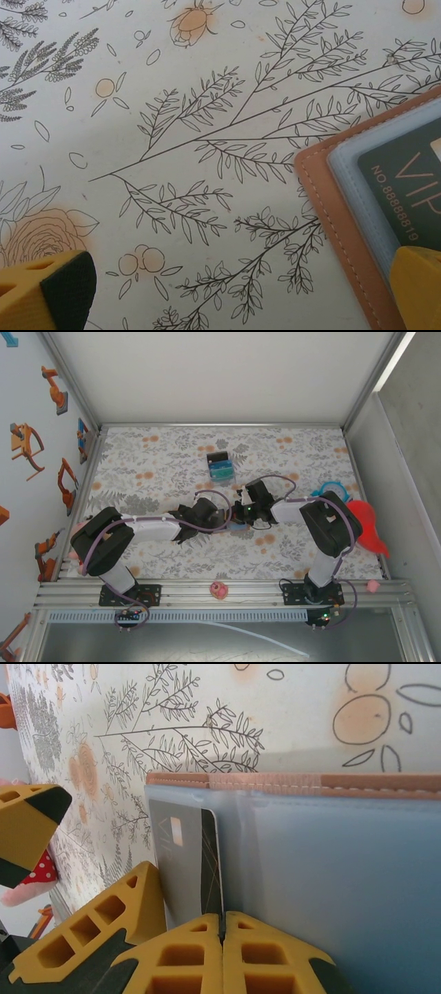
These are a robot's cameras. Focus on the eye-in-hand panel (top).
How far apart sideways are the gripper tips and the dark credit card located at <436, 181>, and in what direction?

right: 5.9 cm

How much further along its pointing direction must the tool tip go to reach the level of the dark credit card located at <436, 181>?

1.1 cm

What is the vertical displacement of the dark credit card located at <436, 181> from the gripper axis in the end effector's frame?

up: 2.3 cm

